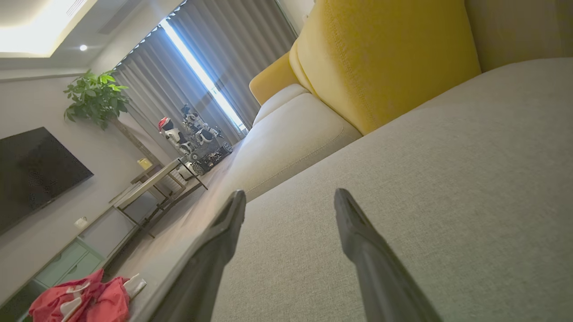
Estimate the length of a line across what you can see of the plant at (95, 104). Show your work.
Physical size ≈ 62.8 cm
Endpoints: (94, 123), (97, 76)
Size in pixels = √((97 − 94)² + (123 − 76)²) = 47 px
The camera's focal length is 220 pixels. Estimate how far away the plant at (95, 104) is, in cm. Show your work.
Depth = focal length × physical size ÷ size in pixels = 220 × 62.8 ÷ 47 = 294.0 cm
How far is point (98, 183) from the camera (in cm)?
263.1
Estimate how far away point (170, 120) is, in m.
3.616
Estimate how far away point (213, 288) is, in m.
0.070
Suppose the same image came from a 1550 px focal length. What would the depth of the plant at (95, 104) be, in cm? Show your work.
Depth = focal length × physical size ÷ size in pixels = 1550 × 62.8 ÷ 47 = 2071.1 cm
